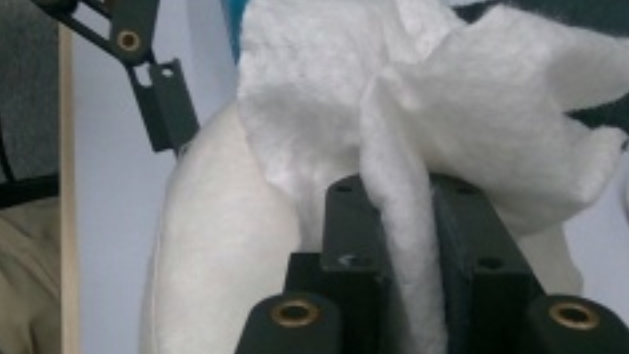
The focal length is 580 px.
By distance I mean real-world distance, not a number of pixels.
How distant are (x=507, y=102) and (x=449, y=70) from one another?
0.033 ft

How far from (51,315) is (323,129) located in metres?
0.39

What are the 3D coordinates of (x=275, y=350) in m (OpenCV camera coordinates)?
(-0.004, 0.019, 0.063)

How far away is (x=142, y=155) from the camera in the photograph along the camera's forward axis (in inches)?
14.30

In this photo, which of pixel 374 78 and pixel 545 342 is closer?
pixel 545 342

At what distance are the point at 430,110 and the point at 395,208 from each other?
17 mm

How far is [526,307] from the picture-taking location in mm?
70

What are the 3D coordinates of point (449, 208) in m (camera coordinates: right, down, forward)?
(0.021, 0.005, 0.089)

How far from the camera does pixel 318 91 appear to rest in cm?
9.9

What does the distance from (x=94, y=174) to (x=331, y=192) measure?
29.4 centimetres

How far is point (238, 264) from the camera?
0.11 meters

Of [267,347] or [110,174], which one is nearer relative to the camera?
[267,347]

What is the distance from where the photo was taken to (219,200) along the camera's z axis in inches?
4.43

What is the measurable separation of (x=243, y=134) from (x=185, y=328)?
0.125 ft

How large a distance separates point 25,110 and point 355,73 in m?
1.32

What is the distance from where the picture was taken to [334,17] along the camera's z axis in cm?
10.0

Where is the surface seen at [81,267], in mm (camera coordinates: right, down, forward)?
(-129, 51, 326)

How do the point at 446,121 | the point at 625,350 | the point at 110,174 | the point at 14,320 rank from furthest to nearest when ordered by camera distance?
the point at 14,320 → the point at 110,174 → the point at 446,121 → the point at 625,350

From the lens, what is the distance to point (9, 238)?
0.45 metres

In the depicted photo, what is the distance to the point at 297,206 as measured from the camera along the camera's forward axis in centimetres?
10.7

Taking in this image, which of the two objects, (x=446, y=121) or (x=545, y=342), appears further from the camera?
(x=446, y=121)

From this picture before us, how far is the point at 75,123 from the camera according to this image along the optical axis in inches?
14.86

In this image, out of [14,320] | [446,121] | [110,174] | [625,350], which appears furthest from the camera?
[14,320]
